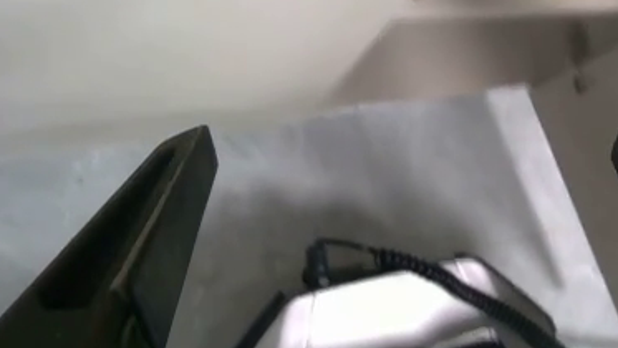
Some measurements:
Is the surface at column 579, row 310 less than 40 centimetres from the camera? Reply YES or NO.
NO
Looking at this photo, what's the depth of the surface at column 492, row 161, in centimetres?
92.6 centimetres.
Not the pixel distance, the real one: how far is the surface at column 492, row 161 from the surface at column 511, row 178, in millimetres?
Just about 47 millimetres.
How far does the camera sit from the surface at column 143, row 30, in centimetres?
Close to 34.1 centimetres.
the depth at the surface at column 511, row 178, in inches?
Roughly 36.6 inches.
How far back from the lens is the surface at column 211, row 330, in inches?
It's roughly 30.8 inches from the lens.
